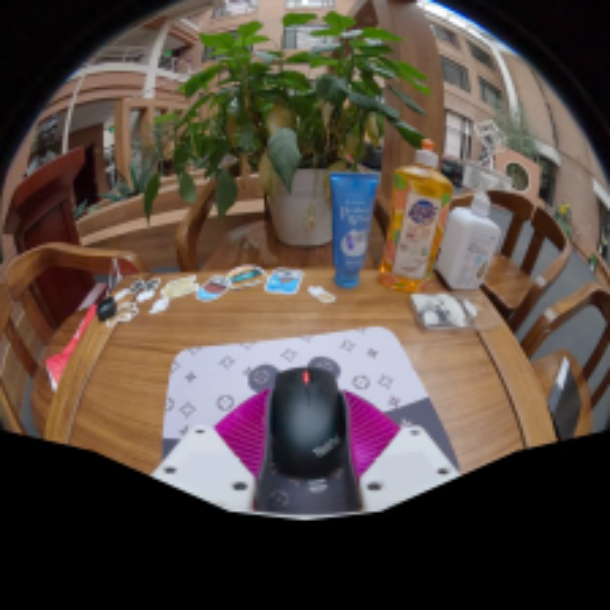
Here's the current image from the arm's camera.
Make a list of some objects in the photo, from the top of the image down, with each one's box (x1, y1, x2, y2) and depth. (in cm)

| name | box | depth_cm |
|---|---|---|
| orange soap bottle | [379, 139, 452, 291] | 24.4 |
| blue plastic tube | [330, 172, 379, 289] | 26.1 |
| wooden chair | [174, 177, 389, 272] | 87.1 |
| white pump bottle | [436, 191, 501, 289] | 28.2 |
| colorful sticker | [226, 264, 267, 289] | 36.4 |
| colorful sticker | [264, 270, 305, 294] | 35.1 |
| colorful sticker | [196, 275, 231, 302] | 33.5 |
| clear plastic packet | [411, 294, 477, 330] | 28.4 |
| black key fob | [98, 297, 117, 321] | 27.7 |

